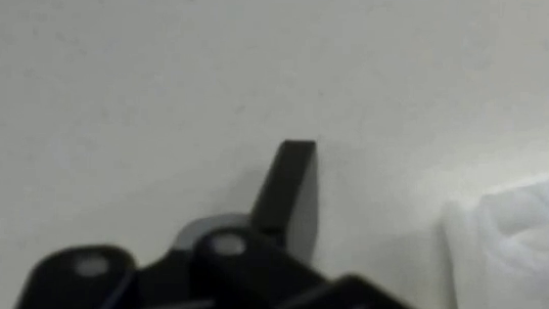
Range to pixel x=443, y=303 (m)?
0.168 m or so.
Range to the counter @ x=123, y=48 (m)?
0.152 m or so.
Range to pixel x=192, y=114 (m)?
0.155 m or so.
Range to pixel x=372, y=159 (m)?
0.162 m or so.
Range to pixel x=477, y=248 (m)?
0.165 m or so.
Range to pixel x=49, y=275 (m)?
0.112 m or so.
